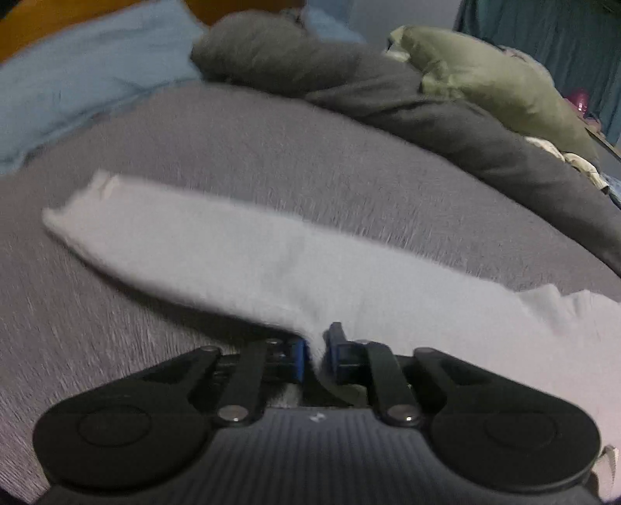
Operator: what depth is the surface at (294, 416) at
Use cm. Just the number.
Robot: 6.2
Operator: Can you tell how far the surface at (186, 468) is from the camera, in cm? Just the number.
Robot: 4.1
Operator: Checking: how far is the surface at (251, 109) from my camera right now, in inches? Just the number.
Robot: 19.2
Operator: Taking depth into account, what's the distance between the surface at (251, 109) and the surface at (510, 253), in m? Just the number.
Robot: 0.489
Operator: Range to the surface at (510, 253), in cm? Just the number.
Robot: 30.8
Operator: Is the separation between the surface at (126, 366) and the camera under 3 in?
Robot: no
